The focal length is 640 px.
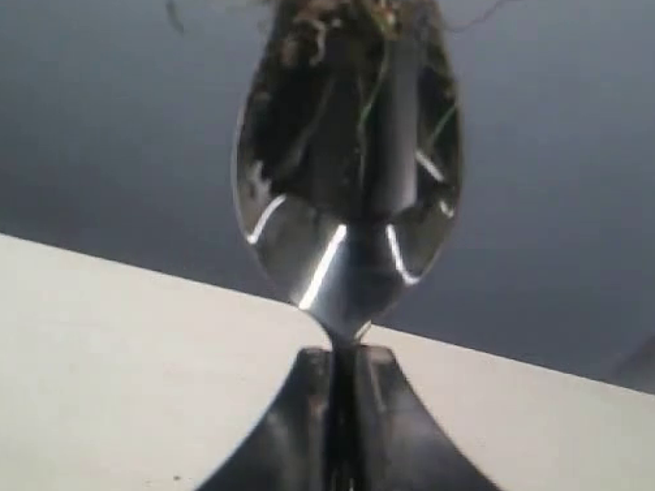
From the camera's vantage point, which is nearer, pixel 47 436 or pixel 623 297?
pixel 47 436

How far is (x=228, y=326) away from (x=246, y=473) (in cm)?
44.8

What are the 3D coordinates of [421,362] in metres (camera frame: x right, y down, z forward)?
(0.080, 0.100, 0.551)

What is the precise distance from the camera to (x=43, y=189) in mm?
871

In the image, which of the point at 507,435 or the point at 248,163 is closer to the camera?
the point at 248,163

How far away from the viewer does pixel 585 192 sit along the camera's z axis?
78.7 cm

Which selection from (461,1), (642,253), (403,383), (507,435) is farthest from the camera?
(642,253)

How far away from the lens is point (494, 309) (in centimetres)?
96.8

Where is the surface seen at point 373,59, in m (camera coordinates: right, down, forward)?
(0.007, -0.029, 0.100)

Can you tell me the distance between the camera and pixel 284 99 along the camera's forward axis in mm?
105

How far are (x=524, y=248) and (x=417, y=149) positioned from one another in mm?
804

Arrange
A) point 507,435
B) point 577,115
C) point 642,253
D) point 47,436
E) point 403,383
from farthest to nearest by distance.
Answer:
point 642,253
point 577,115
point 507,435
point 47,436
point 403,383

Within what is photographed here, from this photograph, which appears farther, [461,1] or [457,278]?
[457,278]

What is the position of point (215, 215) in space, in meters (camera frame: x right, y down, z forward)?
(-0.152, -0.041, 0.877)

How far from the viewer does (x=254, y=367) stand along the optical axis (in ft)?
1.64

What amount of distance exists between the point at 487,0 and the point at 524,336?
569 millimetres

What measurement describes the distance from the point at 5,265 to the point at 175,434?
0.19m

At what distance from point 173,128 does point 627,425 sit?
1.895ft

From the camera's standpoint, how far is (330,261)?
4.33 inches

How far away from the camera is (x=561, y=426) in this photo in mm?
547

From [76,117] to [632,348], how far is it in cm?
89.4

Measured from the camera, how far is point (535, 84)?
689 mm

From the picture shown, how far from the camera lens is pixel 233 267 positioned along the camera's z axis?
0.95 m
